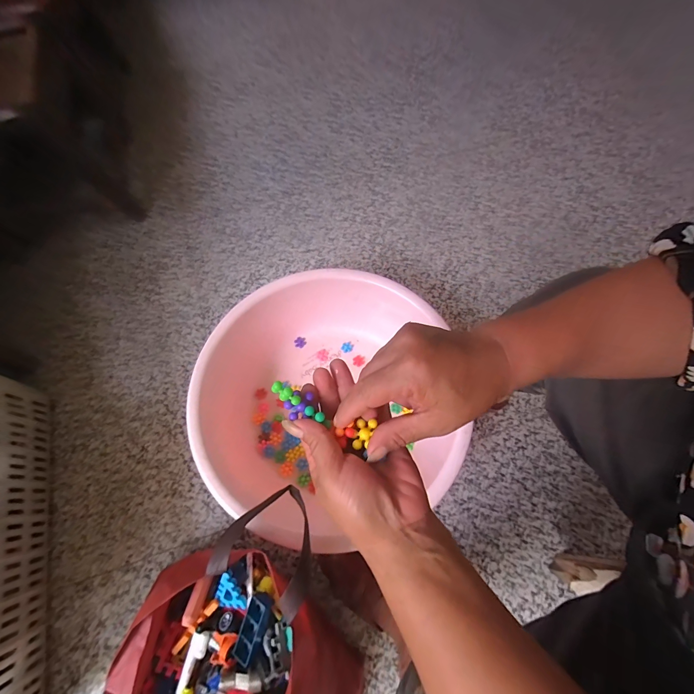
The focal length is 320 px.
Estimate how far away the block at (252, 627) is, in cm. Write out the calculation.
Edges: (266, 594), (241, 666)
True size ~ 9.3 cm
Size in the image = sqrt((266 - 241)**2 + (666 - 594)**2) = 76 px
Distance = focal length * true size / size in the image = 320 * 9.3 / 76 = 39.2 cm
